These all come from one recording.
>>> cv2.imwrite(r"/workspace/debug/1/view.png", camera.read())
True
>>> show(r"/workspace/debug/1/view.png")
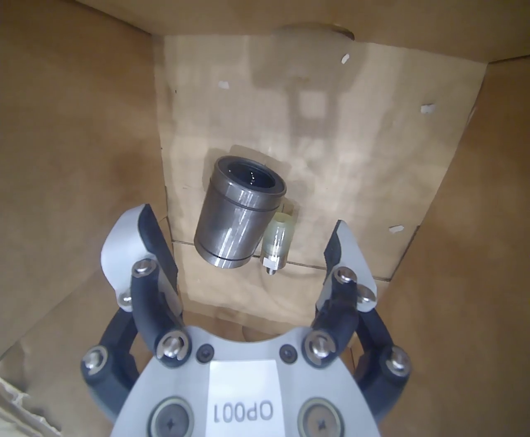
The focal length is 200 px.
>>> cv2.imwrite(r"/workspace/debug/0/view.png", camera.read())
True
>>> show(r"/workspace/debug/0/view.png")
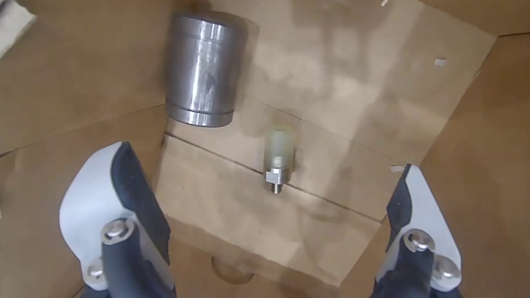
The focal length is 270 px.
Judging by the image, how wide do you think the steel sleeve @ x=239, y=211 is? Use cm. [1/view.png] Probably around 4.6 centimetres.
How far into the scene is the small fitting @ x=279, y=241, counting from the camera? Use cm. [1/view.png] It's roughly 16.7 centimetres from the lens.
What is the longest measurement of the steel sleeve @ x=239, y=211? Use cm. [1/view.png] close to 8.2 centimetres
